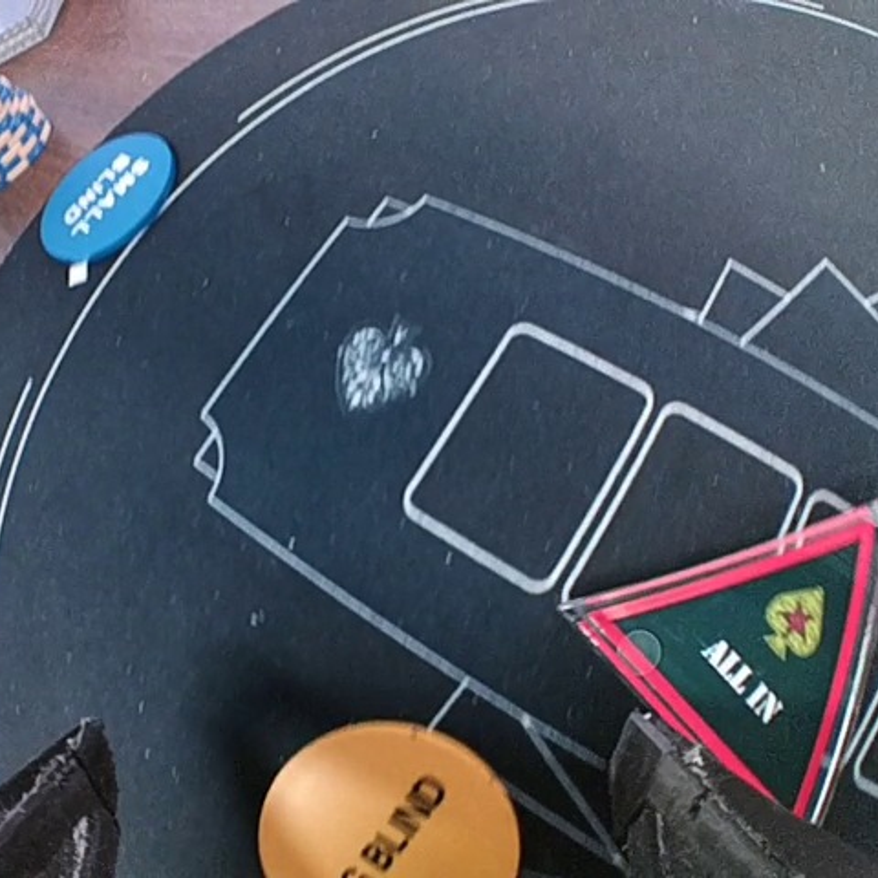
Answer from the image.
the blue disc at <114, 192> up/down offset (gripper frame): 86 mm up
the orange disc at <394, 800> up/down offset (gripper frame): 13 mm down
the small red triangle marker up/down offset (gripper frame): 13 mm up
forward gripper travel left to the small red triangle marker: 8 mm
